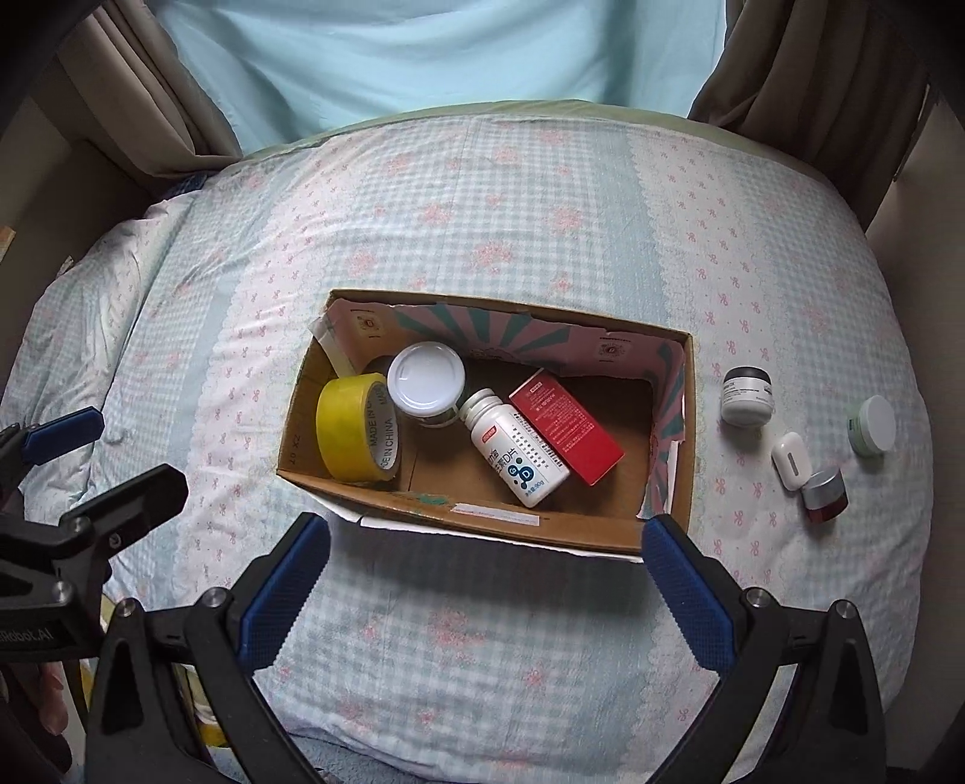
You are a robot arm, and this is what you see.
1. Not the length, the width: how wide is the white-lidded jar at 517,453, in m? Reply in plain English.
From the image, the width of the white-lidded jar at 517,453 is estimated at 0.047 m.
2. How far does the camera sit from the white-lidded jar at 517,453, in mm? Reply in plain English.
From the lens, the white-lidded jar at 517,453 is about 297 mm away.
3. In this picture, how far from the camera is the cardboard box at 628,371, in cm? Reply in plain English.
In this image, the depth of the cardboard box at 628,371 is roughly 32.6 cm.
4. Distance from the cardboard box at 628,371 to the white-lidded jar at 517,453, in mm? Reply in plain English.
Measured in 3D, the distance from the white-lidded jar at 517,453 to the cardboard box at 628,371 is 132 mm.
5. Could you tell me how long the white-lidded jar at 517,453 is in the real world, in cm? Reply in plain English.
From one end to the other, the white-lidded jar at 517,453 is roughly 10.6 cm.
